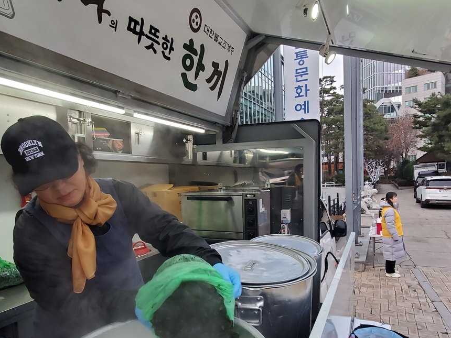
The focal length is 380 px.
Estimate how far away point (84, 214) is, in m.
1.37
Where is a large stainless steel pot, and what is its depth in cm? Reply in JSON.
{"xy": [274, 300], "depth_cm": 144.0}
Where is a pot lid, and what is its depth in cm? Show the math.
Location: (265, 263)
Opposite edges: (212, 247), (315, 270)
Size in pixels = √((315 − 212)² + (270 − 247)²) = 106 px
Physical size ≈ 49.1 cm
Depth = focal length × physical size / size in pixels = 380 × 49.1 / 106 = 176.0 cm
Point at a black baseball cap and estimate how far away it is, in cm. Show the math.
Location: (39, 152)
Opposite edges: (4, 132), (74, 172)
Size in pixels = √((74 − 4)² + (172 − 132)²) = 81 px
Physical size ≈ 24.4 cm
Depth = focal length × physical size / size in pixels = 380 × 24.4 / 81 = 114.5 cm
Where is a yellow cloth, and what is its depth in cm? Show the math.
Location: (81, 229)
Opposite edges: (77, 292), (88, 175)
Size in pixels = √((88 − 77)² + (292 − 175)²) = 118 px
Physical size ≈ 43.2 cm
Depth = focal length × physical size / size in pixels = 380 × 43.2 / 118 = 139.1 cm
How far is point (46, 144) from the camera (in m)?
1.14
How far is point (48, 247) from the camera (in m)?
1.42
